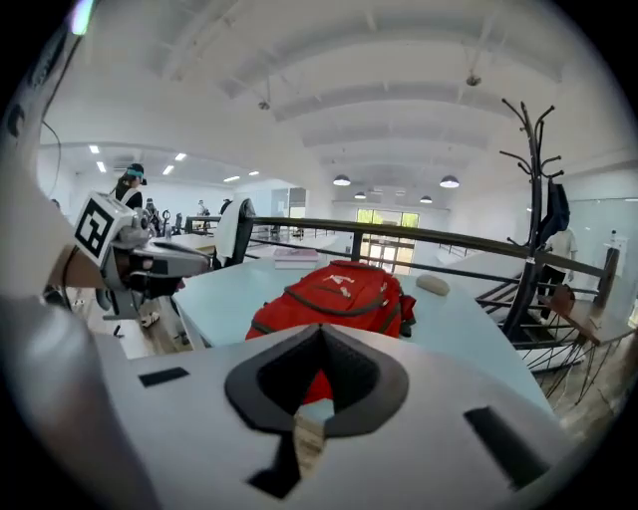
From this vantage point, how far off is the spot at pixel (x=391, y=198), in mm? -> 6235 mm
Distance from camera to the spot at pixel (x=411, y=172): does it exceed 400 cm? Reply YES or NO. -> YES
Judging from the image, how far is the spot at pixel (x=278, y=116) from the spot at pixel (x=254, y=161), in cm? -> 139.7 cm
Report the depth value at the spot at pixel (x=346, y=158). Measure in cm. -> 511.8 cm
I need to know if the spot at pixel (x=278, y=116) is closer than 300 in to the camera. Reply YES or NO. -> YES
